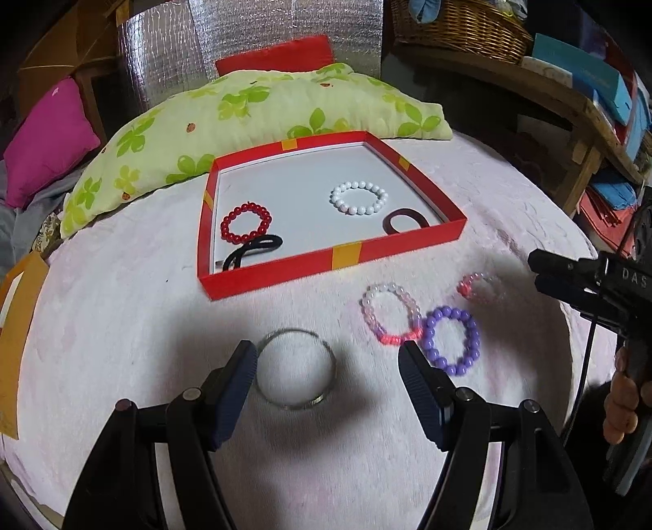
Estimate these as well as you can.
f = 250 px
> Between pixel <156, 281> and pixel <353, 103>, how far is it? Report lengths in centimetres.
43.0 centimeters
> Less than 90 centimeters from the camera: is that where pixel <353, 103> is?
yes
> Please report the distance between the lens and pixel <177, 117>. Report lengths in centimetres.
32.9 centimeters
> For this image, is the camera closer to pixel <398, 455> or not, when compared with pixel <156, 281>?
yes
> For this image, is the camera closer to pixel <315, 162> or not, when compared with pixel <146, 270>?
no
